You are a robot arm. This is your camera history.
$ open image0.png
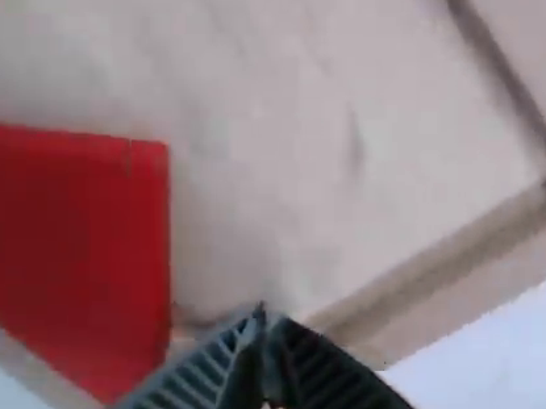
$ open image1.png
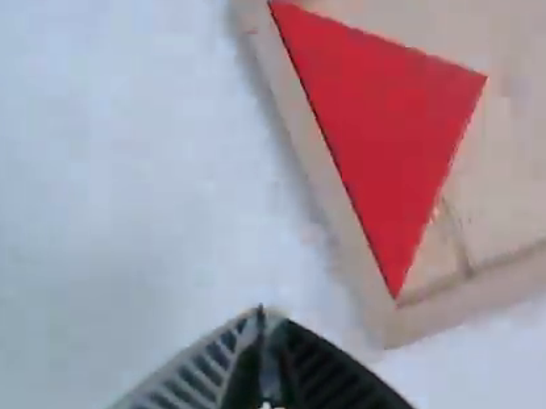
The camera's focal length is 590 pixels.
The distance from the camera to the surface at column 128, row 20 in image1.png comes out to 0.19 metres.
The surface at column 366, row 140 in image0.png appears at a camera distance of 0.12 metres.
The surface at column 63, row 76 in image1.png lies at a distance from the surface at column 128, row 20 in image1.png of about 0.03 metres.
